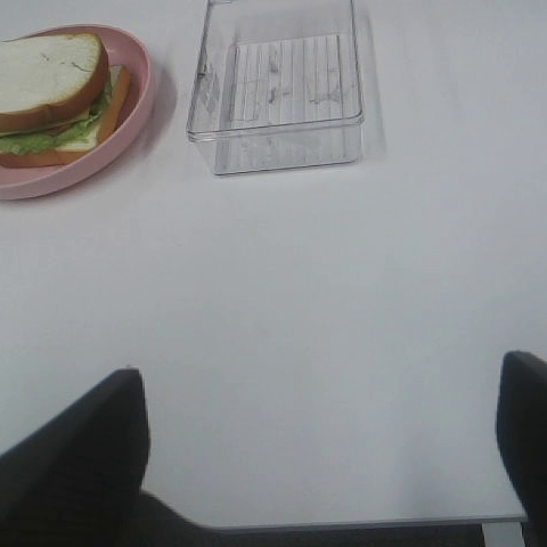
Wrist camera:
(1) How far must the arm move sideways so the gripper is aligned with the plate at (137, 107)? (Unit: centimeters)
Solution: Roughly 13.7 centimeters left for the plate at (137, 107).
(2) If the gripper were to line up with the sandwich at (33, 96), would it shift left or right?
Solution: For the sandwich at (33, 96), it's left.
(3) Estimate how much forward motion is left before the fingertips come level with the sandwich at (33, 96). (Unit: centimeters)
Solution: That'd be 37.6 centimeters.
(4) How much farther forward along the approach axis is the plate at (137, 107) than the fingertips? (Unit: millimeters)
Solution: 387 millimeters or so.
